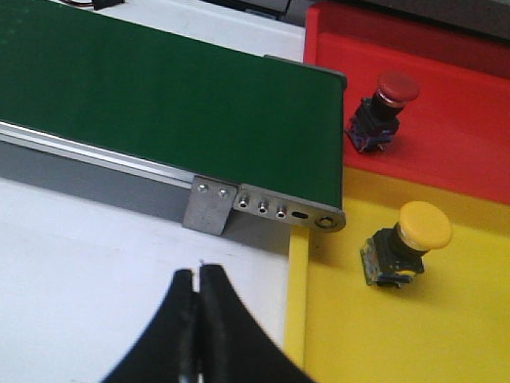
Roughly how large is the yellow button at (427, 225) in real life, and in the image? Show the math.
True span ≈ 3.5 cm
Edges: (400, 225), (450, 225)
Span in the image = 450 - 400 = 50 px
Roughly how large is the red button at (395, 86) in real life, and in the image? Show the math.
True span ≈ 3.5 cm
Edges: (378, 86), (418, 86)
Span in the image = 418 - 378 = 40 px
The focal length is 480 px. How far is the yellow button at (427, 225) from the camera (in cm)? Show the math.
Depth = focal length * true span / span in the image = 480 * 3.5 / 50 = 33.6 cm
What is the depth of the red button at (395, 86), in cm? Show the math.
Depth = focal length * true span / span in the image = 480 * 3.5 / 40 = 42.0 cm
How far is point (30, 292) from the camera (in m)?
0.347
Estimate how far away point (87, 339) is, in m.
0.332
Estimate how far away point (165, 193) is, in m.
0.417
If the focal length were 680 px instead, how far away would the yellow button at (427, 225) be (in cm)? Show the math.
Depth = focal length * true span / span in the image = 680 * 3.5 / 50 = 47.6 cm
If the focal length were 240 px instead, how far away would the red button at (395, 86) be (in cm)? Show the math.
Depth = focal length * true span / span in the image = 240 * 3.5 / 40 = 21.0 cm
